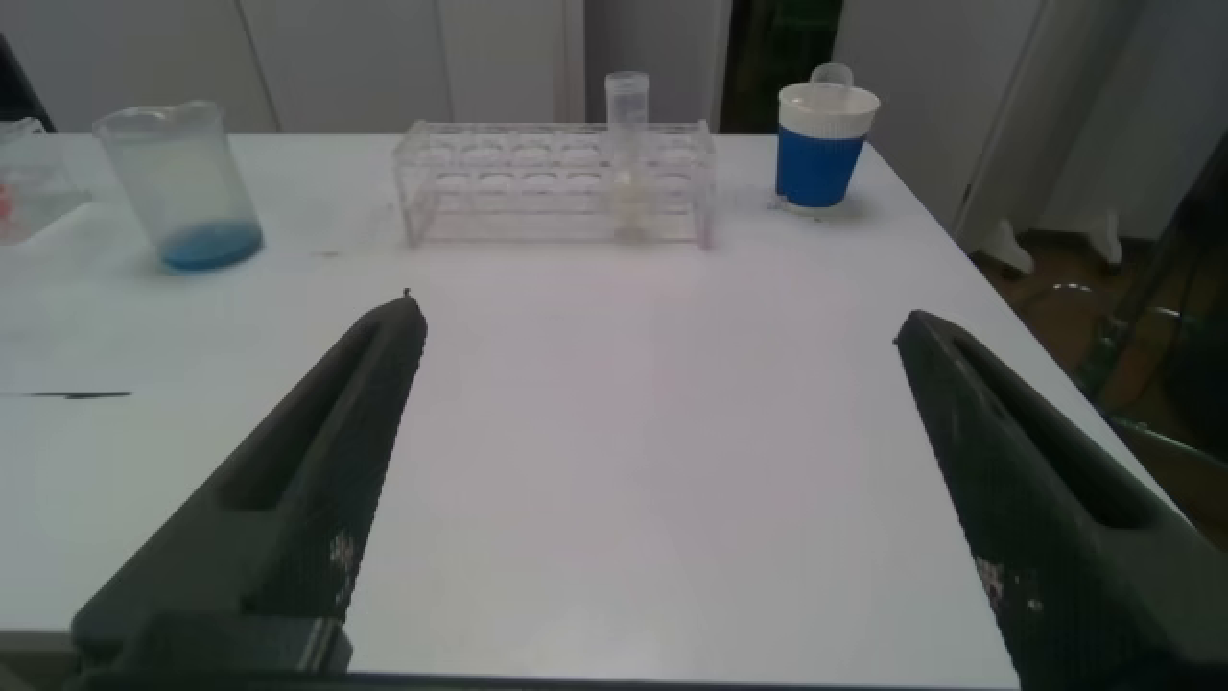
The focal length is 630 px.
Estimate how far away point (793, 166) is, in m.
0.514
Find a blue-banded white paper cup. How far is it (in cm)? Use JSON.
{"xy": [829, 108], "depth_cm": 48.9}
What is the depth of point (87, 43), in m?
1.212
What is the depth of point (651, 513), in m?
0.298
